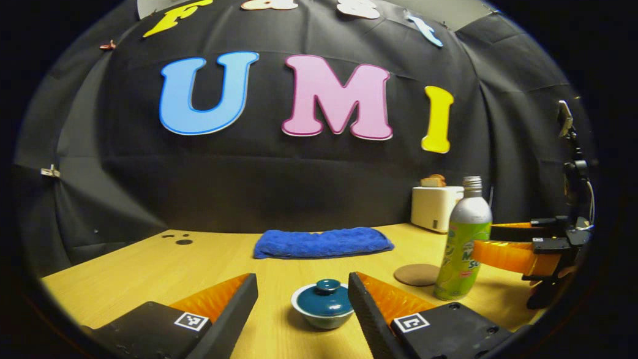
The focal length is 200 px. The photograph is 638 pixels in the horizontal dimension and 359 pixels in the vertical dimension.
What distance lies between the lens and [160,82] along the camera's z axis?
428 millimetres

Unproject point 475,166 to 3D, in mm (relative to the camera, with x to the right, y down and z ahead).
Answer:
(799, -86, 769)

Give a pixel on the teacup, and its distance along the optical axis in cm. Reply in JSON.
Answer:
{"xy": [322, 309], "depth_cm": 15.1}

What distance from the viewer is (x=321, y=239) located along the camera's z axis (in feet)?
1.664

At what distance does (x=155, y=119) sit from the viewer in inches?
17.81

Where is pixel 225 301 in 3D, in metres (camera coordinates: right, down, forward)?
(-0.055, 0.083, 0.088)

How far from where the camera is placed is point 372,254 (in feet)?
1.401

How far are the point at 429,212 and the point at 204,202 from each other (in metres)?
0.774

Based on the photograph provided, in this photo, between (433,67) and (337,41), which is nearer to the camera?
(337,41)

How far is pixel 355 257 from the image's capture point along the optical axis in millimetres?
416

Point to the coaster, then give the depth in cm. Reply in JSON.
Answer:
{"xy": [417, 274], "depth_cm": 27.6}

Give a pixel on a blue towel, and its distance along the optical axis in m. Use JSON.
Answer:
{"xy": [322, 242], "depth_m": 0.472}

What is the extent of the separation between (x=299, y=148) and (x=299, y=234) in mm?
296

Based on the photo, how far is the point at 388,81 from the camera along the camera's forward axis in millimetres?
640

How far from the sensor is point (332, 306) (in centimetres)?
15.4

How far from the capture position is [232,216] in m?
0.593

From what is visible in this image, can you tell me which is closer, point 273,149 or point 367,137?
point 273,149

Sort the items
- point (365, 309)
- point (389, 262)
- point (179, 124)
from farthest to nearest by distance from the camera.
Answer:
point (179, 124) > point (389, 262) > point (365, 309)

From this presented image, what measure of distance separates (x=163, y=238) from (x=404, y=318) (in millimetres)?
684

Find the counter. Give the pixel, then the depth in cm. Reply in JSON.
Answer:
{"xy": [158, 268], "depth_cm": 25.4}

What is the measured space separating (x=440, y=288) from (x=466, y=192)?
15.6 centimetres
